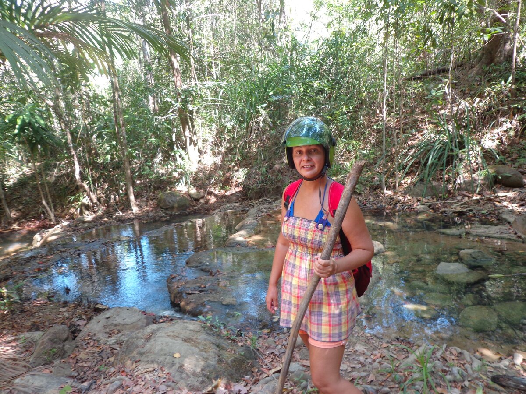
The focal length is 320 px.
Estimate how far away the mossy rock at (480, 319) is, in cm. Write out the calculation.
Endpoints: (458, 318), (498, 318)
Actual span: about 38.2 cm
Span in pixels = 498 - 458 = 40 px
Distance from the camera = focal length * actual span / span in pixels = 320 * 38.2 / 40 = 305.6 cm
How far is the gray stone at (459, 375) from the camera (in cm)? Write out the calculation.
Endpoints: (458, 367), (458, 382)
Actual span: about 10.4 cm
Span in pixels = 382 - 367 = 15 px
Distance from the camera = focal length * actual span / span in pixels = 320 * 10.4 / 15 = 221.9 cm
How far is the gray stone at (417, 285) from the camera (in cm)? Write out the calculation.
Endpoints: (409, 283), (427, 286)
Actual span: about 21.7 cm
Span in pixels = sqrt((427 - 409)^2 + (286 - 283)^2) = 18 px
Distance from the camera = focal length * actual span / span in pixels = 320 * 21.7 / 18 = 385.8 cm
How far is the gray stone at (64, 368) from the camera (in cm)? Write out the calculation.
Endpoints: (52, 373), (73, 373)
Actual span: about 16.8 cm
Span in pixels = 73 - 52 = 21 px
Distance from the camera = focal length * actual span / span in pixels = 320 * 16.8 / 21 = 256.0 cm
